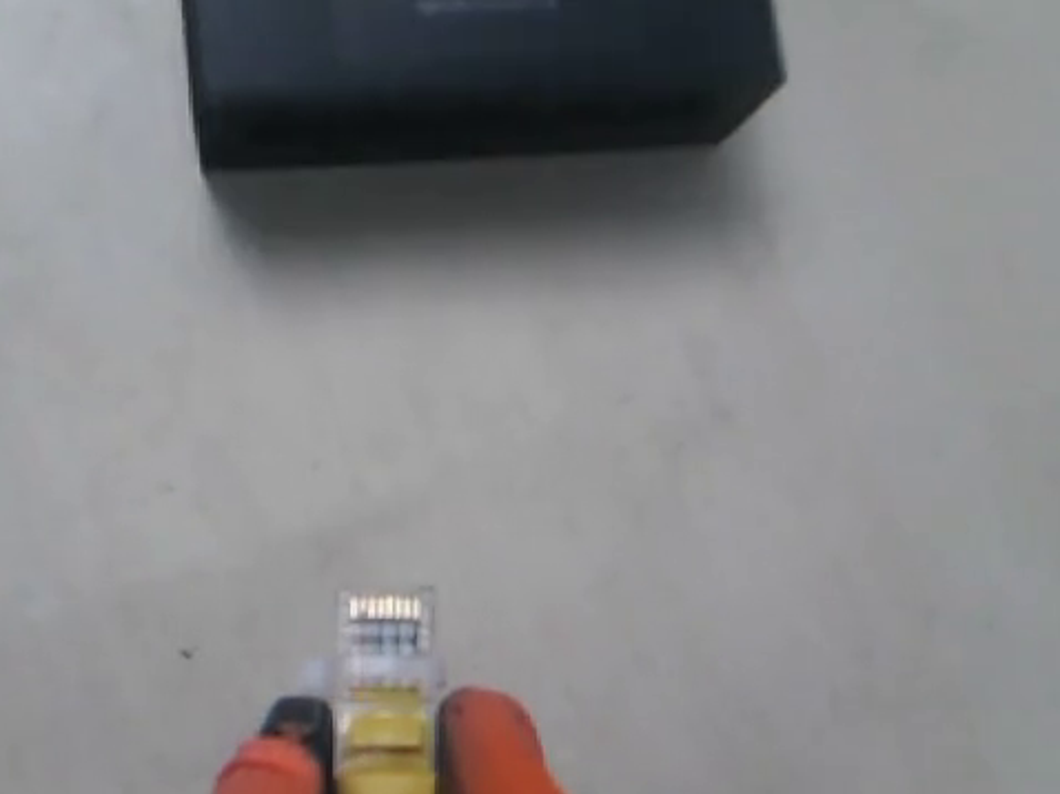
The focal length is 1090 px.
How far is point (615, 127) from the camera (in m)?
0.15
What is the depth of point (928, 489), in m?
0.18
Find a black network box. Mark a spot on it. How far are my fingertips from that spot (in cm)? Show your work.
Where the fingertips would meet: pixel (391, 778), depth ≈ 12.0 cm
Black network box: pixel (477, 80), depth ≈ 14.4 cm
Ahead = object depth - fingertip depth = 14.4 - 12.0 = 2.4 cm
Right of the fingertips ≈ 1.1 cm
Down from the fingertips ≈ -8.5 cm
Straight-line distance = √(ahead² + right² + down²) = √(2.4² + 1.1² + (-8.5)²) = 8.9 cm
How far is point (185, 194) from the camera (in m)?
0.17
